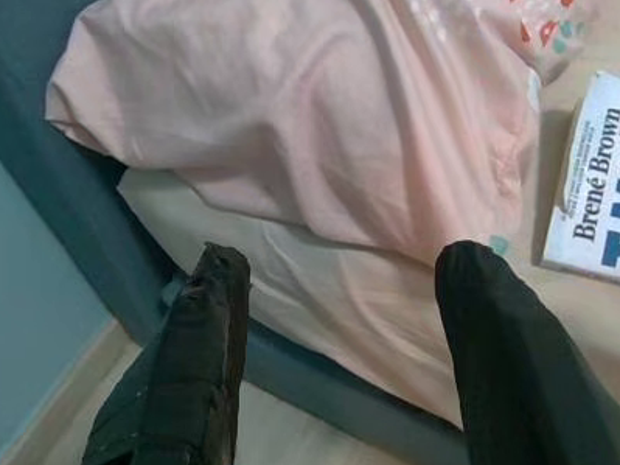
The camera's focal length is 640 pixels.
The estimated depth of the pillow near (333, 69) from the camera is 0.38 m.
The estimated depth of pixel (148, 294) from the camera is 0.72 m.
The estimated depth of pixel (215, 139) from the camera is 0.43 m.
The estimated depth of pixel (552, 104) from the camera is 0.45 m.
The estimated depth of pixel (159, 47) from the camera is 0.43 m.
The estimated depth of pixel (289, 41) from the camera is 0.39 m.
